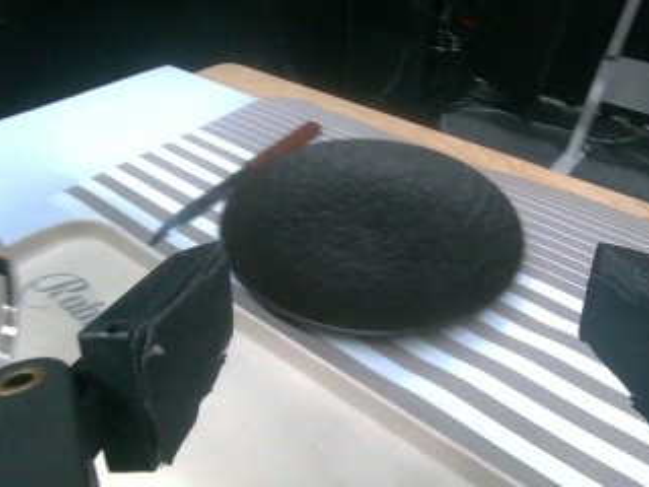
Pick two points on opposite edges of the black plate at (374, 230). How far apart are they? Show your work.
True size ~ 20.0 cm
Edges: (222, 237), (522, 237)
Size in pixels = 522 - 222 = 300 px
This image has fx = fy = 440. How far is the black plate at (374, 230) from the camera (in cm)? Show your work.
Distance from the camera = focal length * true size / size in pixels = 440 * 20.0 / 300 = 29.3 cm
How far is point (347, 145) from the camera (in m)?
0.381
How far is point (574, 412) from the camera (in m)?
0.229
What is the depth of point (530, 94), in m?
1.579
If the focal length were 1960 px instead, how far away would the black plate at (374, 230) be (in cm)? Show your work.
Distance from the camera = focal length * true size / size in pixels = 1960 * 20.0 / 300 = 130.7 cm
